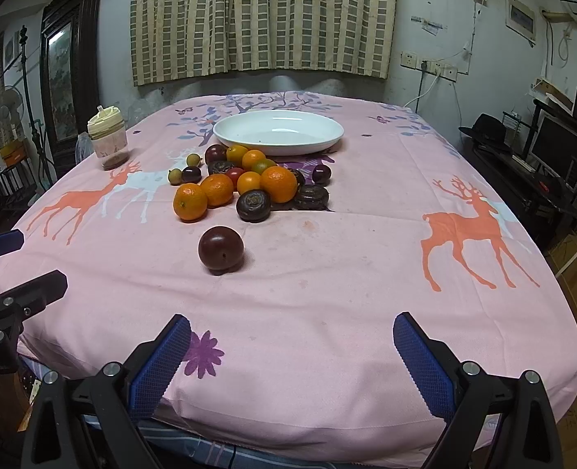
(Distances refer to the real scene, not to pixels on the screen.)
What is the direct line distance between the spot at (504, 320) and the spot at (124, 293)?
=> Approx. 362 millimeters
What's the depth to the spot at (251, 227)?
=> Approx. 272 millimeters
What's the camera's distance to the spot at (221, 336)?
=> Approx. 162 millimeters
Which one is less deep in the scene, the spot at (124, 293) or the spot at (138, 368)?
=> The spot at (138, 368)
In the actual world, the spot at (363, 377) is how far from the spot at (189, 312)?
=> Approx. 134 millimeters
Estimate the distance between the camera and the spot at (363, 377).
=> Approx. 140 millimeters
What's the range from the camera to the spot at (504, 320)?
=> Approx. 167 millimeters
